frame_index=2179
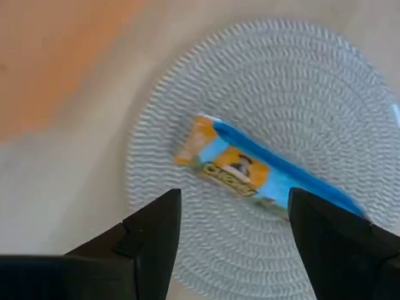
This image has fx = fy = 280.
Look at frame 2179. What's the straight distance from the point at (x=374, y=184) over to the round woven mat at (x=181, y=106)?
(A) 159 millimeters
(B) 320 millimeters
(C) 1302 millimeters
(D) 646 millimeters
A
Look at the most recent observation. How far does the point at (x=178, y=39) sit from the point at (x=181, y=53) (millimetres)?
9 millimeters
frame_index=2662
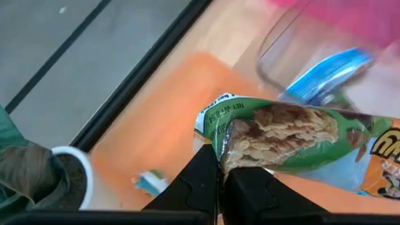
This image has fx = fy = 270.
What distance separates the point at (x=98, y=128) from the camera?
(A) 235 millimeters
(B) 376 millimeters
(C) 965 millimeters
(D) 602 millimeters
B
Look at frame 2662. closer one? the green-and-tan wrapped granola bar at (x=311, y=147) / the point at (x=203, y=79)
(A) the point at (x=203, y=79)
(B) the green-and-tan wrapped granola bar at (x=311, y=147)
B
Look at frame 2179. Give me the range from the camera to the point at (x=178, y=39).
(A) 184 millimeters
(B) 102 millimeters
A
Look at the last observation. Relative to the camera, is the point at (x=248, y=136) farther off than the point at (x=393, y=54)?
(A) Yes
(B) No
B
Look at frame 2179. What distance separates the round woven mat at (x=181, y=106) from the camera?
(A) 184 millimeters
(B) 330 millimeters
A
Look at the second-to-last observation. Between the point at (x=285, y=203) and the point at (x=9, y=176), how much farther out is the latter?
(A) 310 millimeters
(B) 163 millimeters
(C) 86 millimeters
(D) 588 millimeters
C
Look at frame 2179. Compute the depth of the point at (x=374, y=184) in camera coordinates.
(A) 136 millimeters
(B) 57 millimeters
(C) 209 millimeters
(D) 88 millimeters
C
